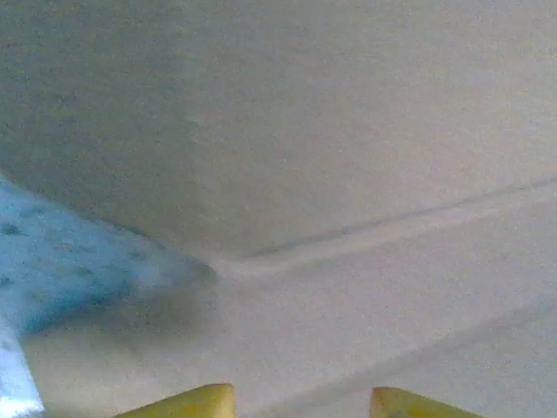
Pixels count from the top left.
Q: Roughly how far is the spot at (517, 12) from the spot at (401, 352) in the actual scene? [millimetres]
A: approx. 104mm
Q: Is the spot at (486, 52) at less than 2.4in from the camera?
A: no
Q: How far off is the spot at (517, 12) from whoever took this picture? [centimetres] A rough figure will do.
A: approx. 13cm
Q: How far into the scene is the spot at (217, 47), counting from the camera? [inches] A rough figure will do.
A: approx. 4in
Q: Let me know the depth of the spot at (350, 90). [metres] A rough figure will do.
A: approx. 0.12m
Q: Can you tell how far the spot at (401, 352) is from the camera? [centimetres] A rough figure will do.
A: approx. 14cm
